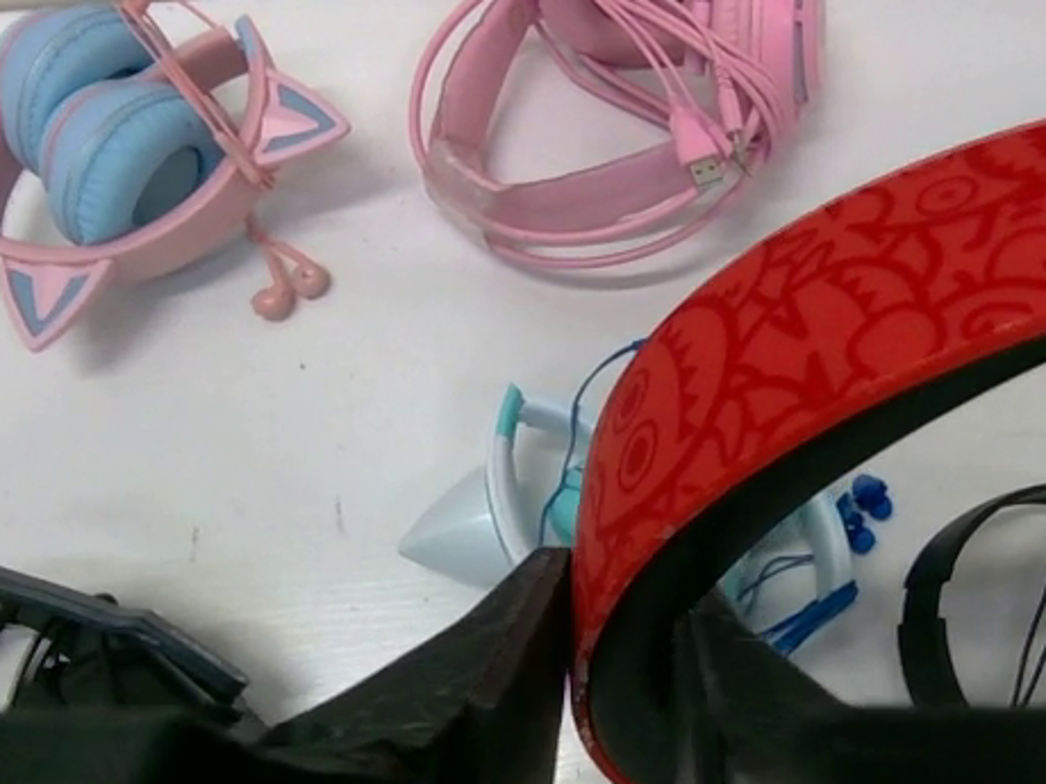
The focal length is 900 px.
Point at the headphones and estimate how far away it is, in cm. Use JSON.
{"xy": [103, 110], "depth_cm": 38.2}
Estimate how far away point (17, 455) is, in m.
0.407
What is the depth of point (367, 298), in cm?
44.2
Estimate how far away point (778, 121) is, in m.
0.420
